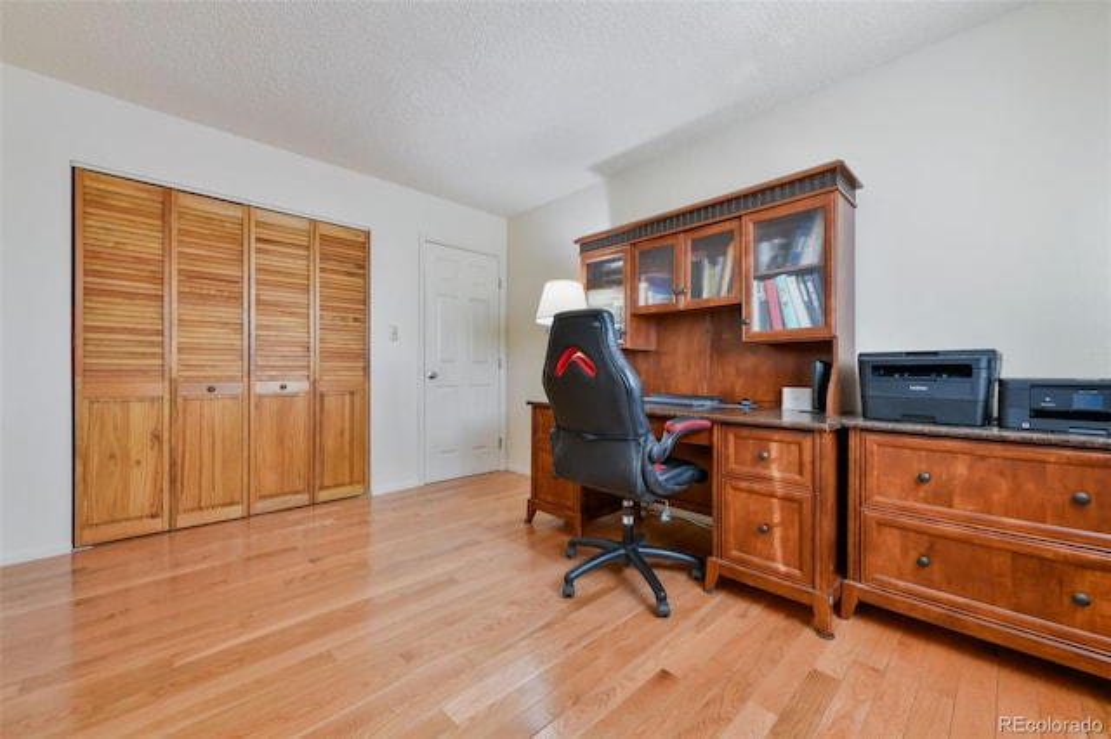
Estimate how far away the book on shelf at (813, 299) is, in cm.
207.6
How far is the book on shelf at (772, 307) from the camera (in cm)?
220.9
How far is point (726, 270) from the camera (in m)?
2.38
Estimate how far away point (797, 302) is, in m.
2.12
